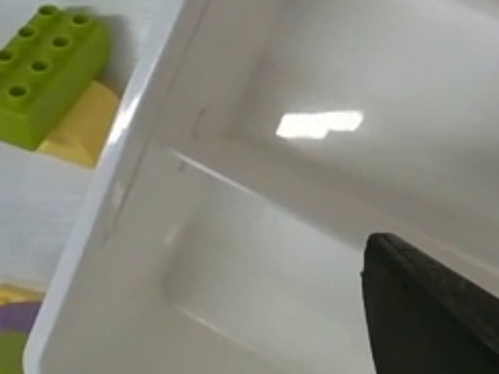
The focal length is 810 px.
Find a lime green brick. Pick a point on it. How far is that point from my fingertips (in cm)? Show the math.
Where the fingertips would meet: pixel (143, 250), depth ≈ 14.9 cm
Lime green brick: pixel (23, 92), depth ≈ 30.7 cm
Ahead = object depth − fingertip depth = 30.7 − 14.9 = 15.8 cm
Right of the fingertips ≈ -5.2 cm
Down from the fingertips ≈ -4.0 cm
Distance = √(ahead² + right² + down²) = √(15.8² + (-5.2)² + (-4.0)²) = 17.1 cm
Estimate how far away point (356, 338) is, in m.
0.320
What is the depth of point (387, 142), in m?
0.307
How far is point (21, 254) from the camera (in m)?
0.374
